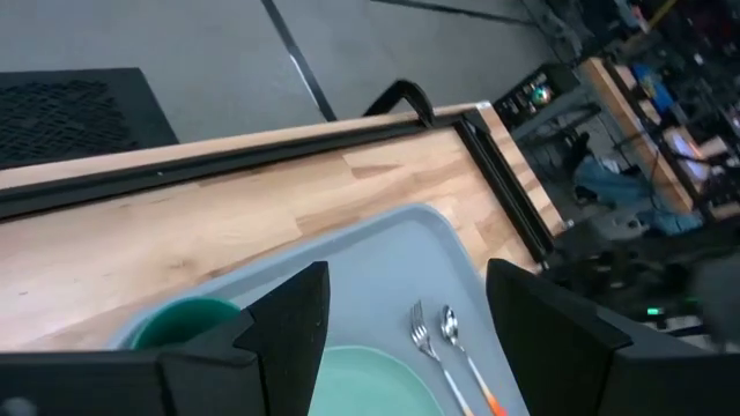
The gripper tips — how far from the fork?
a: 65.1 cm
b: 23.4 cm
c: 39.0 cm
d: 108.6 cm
c

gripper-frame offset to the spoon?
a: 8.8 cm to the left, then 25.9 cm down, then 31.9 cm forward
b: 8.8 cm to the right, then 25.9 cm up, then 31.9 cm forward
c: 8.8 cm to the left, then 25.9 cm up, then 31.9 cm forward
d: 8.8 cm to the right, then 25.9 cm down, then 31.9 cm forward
d

